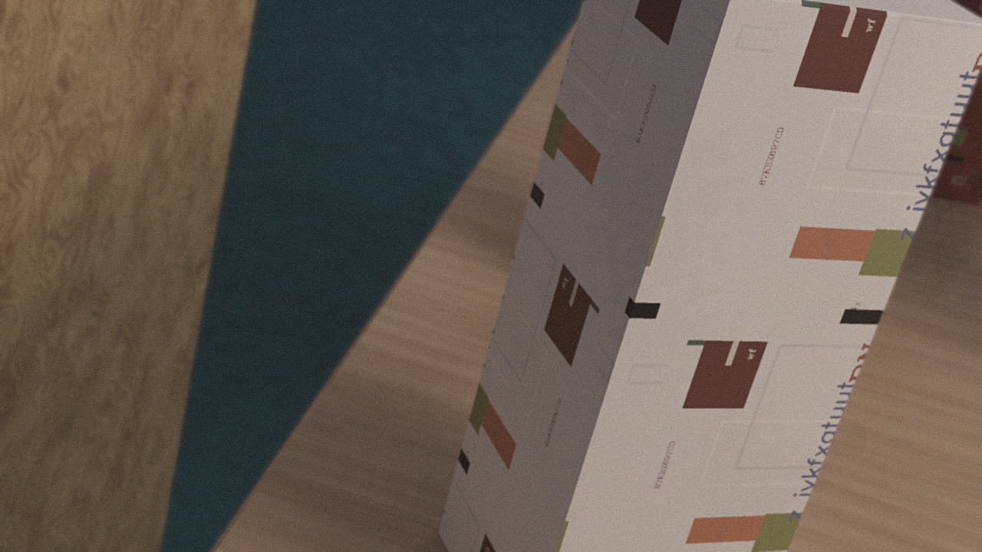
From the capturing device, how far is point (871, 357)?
656 mm

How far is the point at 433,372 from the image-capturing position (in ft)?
1.829

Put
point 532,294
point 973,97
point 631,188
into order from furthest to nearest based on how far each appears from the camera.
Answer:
point 973,97
point 532,294
point 631,188

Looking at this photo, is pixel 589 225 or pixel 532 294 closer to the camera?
pixel 589 225

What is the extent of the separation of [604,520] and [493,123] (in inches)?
110.01

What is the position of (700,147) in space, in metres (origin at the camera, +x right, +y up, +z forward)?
(0.048, 0.029, 0.350)

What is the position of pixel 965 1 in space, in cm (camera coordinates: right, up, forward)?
(25.8, 15.0, 83.1)

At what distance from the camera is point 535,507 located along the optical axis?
16.15 inches

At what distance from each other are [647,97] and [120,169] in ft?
2.047

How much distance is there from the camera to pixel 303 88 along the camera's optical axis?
3.090 meters

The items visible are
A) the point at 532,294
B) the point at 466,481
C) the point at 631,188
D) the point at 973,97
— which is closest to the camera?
the point at 631,188

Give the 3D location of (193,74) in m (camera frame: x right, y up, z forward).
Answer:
(-0.196, 0.133, 1.007)

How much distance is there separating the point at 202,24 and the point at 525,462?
0.646 meters

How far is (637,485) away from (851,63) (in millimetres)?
122

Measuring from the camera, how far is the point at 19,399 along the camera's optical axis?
886mm

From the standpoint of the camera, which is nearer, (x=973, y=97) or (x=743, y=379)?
(x=743, y=379)

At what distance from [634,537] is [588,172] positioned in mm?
99

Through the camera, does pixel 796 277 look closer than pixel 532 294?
Yes

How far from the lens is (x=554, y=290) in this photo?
40.5 centimetres

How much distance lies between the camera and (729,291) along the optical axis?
1.230ft

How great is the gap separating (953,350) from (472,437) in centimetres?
31.5

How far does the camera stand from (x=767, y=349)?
1.277ft

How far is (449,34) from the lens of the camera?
3630mm
